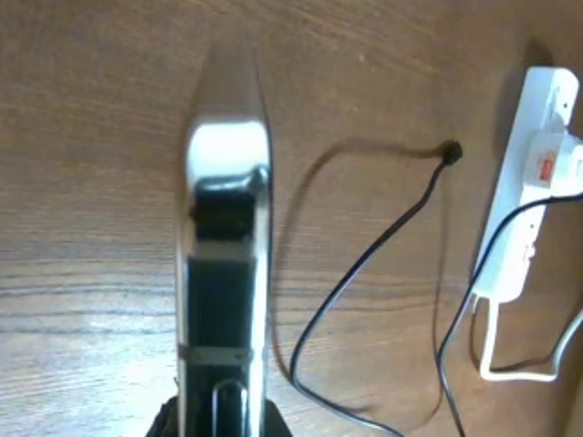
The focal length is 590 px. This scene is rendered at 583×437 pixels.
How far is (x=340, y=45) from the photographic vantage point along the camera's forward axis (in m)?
0.351

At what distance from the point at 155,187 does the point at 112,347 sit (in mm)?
83

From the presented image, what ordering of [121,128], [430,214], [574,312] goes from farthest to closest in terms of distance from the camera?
[574,312], [430,214], [121,128]

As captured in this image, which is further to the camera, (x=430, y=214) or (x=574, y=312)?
(x=574, y=312)

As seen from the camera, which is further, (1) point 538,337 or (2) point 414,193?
(1) point 538,337

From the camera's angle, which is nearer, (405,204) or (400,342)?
(405,204)

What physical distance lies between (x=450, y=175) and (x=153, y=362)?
11.17 inches

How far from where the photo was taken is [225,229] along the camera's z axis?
0.198 feet

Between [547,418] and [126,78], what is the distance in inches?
29.58

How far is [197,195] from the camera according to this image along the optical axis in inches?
2.35

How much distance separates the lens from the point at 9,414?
250mm

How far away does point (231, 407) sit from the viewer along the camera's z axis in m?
0.065

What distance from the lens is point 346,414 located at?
44.8 cm

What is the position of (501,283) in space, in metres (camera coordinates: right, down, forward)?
(0.183, 0.057, 0.535)

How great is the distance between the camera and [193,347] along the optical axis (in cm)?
6.3

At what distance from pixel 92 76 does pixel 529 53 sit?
40.8 centimetres

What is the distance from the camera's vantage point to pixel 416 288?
0.477 metres

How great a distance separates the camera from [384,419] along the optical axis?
49.2 centimetres

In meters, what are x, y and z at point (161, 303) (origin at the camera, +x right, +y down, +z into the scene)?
(-0.068, 0.044, 0.298)

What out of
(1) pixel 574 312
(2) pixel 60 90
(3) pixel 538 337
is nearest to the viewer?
(2) pixel 60 90

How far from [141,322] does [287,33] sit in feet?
0.565

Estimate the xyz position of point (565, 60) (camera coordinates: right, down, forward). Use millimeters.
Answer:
(255, -148, 575)

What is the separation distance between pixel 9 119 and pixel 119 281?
0.093 meters
